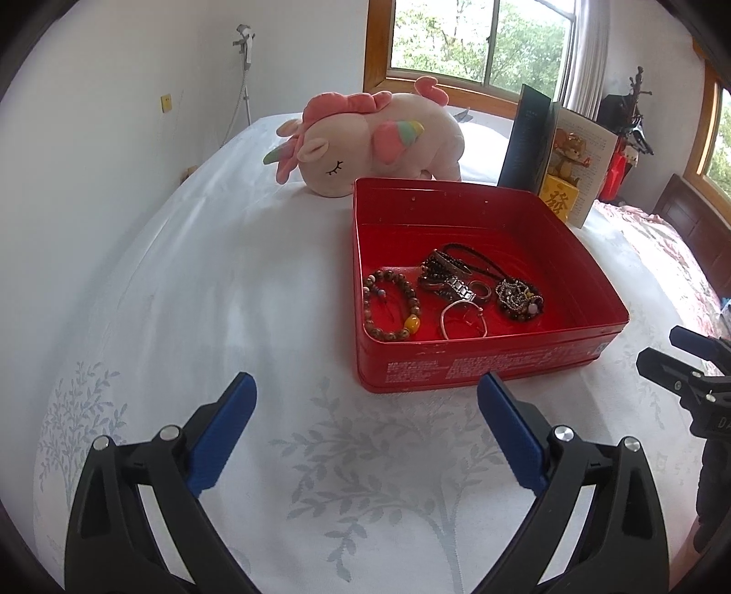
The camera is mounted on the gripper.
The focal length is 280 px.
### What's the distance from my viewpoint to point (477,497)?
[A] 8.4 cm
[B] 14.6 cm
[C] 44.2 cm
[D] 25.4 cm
[B] 14.6 cm

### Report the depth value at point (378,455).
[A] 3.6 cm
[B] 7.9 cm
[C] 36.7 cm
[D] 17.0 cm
[D] 17.0 cm

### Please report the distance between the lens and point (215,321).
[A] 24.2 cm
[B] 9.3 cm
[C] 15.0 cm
[A] 24.2 cm

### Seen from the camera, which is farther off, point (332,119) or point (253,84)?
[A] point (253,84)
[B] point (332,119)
[A] point (253,84)

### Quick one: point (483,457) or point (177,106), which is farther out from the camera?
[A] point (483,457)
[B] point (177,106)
[B] point (177,106)

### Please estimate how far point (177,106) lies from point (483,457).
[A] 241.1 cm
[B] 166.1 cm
[B] 166.1 cm

